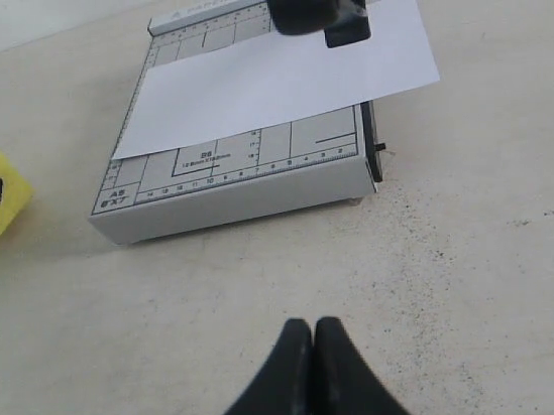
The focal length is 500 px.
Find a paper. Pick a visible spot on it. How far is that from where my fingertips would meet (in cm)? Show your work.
Where the fingertips would meet: at (312, 352), depth ≈ 12.0 cm
Paper: at (270, 80), depth ≈ 34.0 cm
Forward = object depth - fingertip depth = 34.0 - 12.0 = 22.0 cm
Right of the fingertips ≈ -3.0 cm
Down from the fingertips ≈ -12.8 cm
Total distance = √(forward² + right² + down²) = √(22.0² + (-3.0)² + (-12.8)²) = 25.6 cm
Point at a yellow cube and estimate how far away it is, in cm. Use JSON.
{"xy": [12, 191], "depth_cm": 36.9}
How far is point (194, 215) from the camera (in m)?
0.305
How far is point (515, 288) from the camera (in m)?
0.235
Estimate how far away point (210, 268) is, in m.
0.304
